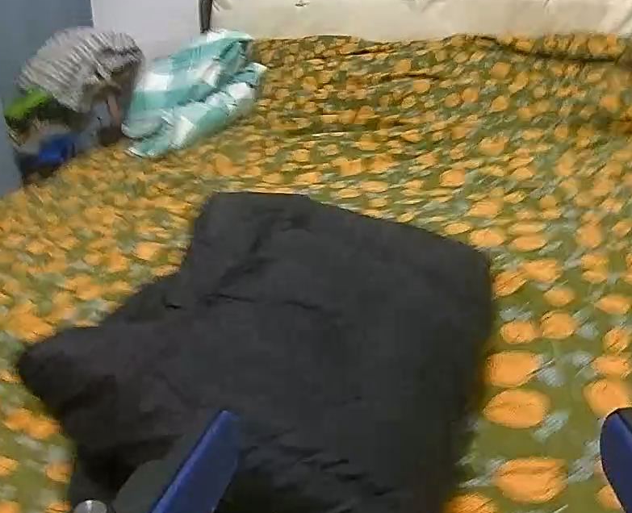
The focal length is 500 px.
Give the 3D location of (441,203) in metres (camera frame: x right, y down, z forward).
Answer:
(0.203, -0.087, 0.787)

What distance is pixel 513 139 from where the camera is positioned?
1.01m

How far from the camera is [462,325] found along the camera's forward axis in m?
0.37

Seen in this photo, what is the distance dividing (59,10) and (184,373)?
238.1cm

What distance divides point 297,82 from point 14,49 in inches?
55.98

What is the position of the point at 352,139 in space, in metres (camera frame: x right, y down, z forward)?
(0.080, -0.276, 1.147)

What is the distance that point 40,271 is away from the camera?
0.75m

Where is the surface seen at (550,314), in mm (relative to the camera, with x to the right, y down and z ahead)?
(240, 61, 471)

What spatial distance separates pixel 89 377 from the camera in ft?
0.88

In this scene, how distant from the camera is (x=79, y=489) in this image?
1.036 ft

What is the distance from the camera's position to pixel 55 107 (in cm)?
187.3

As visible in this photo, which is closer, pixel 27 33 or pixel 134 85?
pixel 27 33

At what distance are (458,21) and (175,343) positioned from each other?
1429 millimetres

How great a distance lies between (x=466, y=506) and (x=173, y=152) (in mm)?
1203

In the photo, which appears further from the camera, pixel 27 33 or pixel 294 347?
pixel 27 33

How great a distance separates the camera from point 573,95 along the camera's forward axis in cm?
107.3

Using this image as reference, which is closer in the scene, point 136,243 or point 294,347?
point 294,347

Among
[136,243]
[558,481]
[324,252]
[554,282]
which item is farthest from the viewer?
[136,243]

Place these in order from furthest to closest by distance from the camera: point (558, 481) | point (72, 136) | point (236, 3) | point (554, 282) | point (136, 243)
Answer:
point (72, 136) > point (236, 3) > point (136, 243) > point (554, 282) > point (558, 481)

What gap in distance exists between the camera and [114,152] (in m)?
1.42

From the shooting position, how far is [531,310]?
48.3 centimetres

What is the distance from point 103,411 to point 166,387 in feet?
0.15

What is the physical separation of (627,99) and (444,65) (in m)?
0.53
